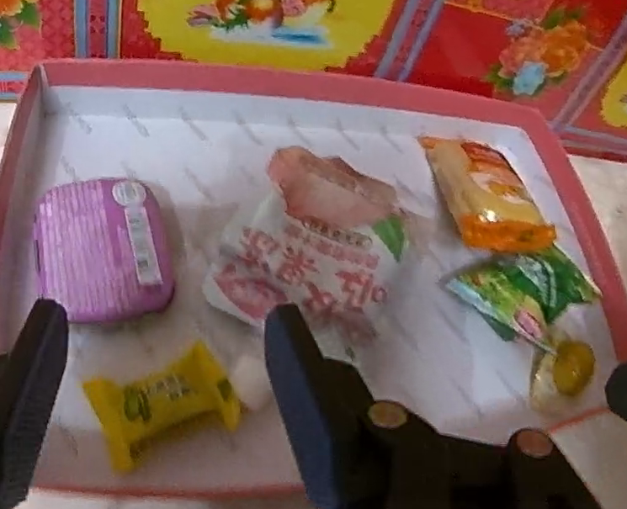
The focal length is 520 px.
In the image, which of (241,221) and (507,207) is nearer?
(241,221)

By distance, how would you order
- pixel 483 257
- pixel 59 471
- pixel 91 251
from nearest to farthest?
pixel 59 471, pixel 91 251, pixel 483 257

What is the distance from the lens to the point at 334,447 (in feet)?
0.261

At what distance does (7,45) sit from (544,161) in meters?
0.293

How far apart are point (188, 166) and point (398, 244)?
0.098 m

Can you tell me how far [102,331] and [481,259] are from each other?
6.73 inches

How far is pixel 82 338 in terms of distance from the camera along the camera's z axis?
0.167 metres

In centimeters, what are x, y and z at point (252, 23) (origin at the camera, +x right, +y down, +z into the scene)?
(-2.4, -10.1, 20.9)

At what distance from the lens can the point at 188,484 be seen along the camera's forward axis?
0.158m

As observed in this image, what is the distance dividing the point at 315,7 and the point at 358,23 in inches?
0.94

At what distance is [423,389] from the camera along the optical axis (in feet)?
0.672

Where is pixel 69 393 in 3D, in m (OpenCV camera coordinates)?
(-0.079, 0.050, 0.157)

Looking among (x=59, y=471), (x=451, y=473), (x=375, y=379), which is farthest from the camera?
(x=375, y=379)

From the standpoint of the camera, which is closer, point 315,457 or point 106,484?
point 315,457

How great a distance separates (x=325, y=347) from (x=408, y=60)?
0.495 feet

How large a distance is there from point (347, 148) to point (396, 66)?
0.050 meters

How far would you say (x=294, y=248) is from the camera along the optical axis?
0.602ft

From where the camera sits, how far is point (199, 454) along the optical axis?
164mm

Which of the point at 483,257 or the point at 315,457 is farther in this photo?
the point at 483,257

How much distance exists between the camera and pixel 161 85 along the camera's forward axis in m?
0.214

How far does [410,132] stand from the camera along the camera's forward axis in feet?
0.904

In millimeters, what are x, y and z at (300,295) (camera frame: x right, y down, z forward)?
(-4, 14, 179)

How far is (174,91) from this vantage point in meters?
0.219
